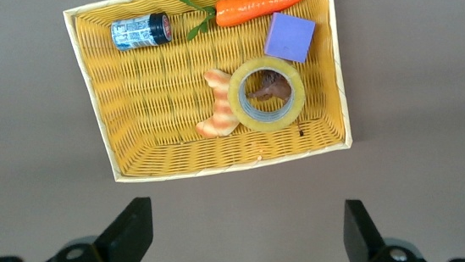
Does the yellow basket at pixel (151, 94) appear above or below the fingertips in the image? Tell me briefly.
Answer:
In the image, the yellow basket at pixel (151, 94) is above the fingertips.
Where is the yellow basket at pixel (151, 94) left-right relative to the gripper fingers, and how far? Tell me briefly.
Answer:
Close to 0.193 metres left.
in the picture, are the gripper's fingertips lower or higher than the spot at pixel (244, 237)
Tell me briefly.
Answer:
The gripper's fingertips are higher in the picture.
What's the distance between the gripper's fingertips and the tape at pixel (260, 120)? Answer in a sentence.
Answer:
It measures 0.325 metres.
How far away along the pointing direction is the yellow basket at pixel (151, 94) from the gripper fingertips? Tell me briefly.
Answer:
About 0.398 metres.
